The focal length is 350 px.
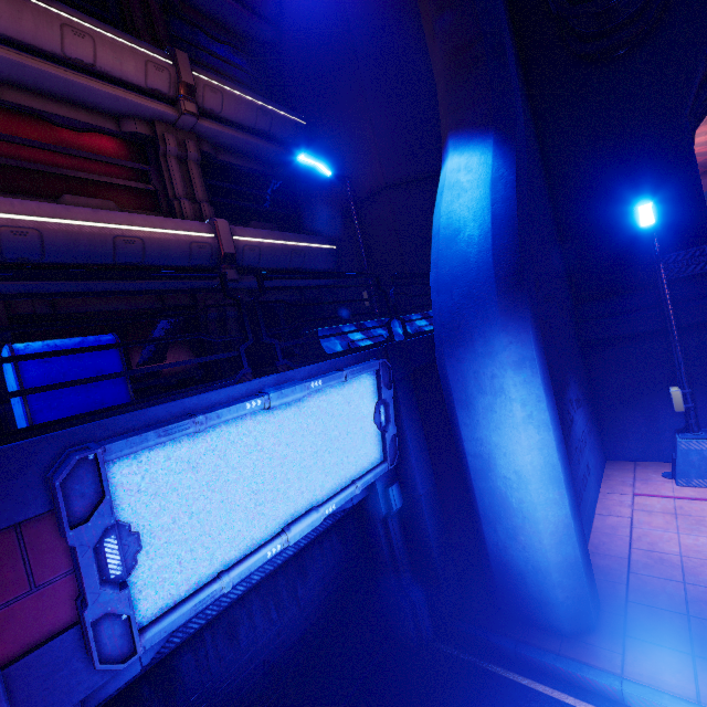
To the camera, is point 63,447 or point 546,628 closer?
point 63,447

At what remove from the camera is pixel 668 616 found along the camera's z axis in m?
5.03

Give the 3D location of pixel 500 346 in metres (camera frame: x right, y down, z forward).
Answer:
(2.10, -0.10, 5.03)

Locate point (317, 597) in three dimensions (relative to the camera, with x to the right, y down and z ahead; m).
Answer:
(-0.51, 3.44, 4.99)

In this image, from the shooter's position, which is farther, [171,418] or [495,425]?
[495,425]

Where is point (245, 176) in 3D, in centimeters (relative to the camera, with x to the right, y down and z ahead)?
(-374, -615, 1227)

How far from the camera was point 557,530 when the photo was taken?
16.6 feet

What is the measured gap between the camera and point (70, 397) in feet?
10.8

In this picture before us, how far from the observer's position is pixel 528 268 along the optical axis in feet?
18.1

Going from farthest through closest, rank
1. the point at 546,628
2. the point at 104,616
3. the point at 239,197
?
the point at 239,197
the point at 546,628
the point at 104,616

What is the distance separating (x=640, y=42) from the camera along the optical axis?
848 cm

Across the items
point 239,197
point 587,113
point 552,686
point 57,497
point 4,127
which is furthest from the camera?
point 239,197

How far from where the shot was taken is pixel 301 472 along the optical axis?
3.86 m

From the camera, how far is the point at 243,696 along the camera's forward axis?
4023 millimetres

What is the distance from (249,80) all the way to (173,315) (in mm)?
13837

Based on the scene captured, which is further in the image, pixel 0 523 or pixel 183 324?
pixel 183 324

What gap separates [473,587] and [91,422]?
672 centimetres

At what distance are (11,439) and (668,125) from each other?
1301 cm

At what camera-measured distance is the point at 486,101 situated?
22.6 feet

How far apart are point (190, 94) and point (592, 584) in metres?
14.1

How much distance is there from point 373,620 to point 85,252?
8916mm

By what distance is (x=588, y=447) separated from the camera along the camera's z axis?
27.4ft

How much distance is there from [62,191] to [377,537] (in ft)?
33.3
